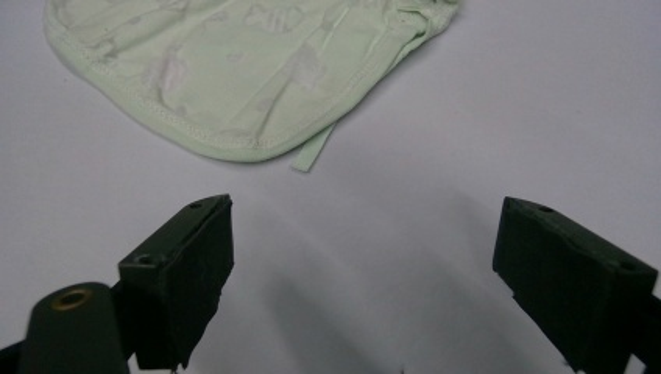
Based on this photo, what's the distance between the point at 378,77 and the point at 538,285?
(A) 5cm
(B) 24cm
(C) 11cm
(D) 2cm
(C) 11cm
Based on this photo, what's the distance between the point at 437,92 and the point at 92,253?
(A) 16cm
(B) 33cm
(A) 16cm
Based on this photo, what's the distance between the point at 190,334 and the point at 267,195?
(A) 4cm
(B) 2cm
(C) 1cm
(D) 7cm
(D) 7cm
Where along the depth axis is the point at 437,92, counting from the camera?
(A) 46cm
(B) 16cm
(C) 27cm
(B) 16cm
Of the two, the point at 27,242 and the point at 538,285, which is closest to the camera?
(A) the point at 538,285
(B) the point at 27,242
(A) the point at 538,285
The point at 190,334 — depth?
7cm
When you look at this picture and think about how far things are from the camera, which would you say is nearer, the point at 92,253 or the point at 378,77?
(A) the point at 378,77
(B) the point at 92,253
(B) the point at 92,253
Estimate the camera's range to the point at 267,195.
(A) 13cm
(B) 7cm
(A) 13cm
